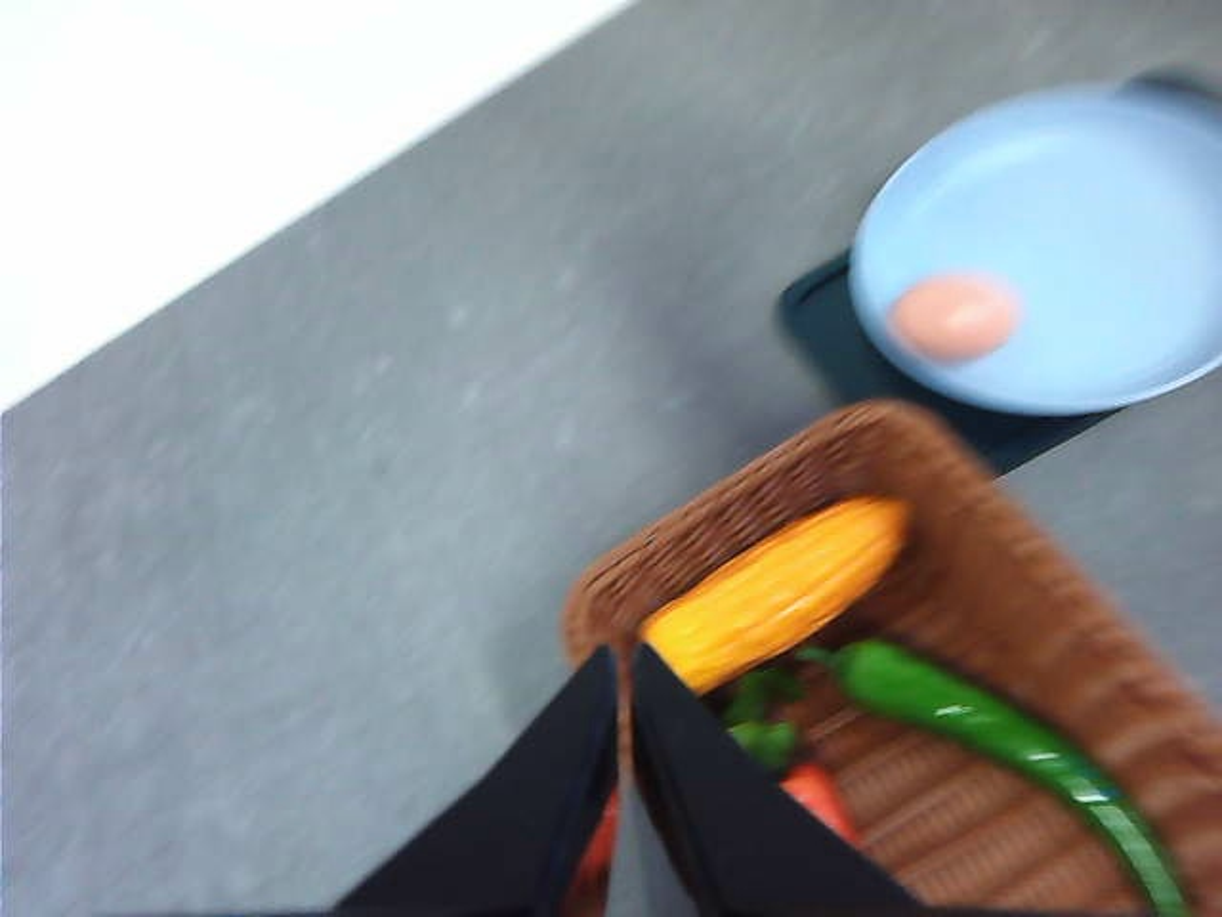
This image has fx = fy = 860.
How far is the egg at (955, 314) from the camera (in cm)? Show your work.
Real span: about 4.5 cm
Edges: (955, 274), (955, 360)
Span in the image = 360 - 274 = 86 px
Depth = focal length * real span / span in the image = 860 * 4.5 / 86 = 45.0 cm
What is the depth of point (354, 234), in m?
0.70
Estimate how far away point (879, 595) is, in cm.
42.0
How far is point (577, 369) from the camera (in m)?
0.56
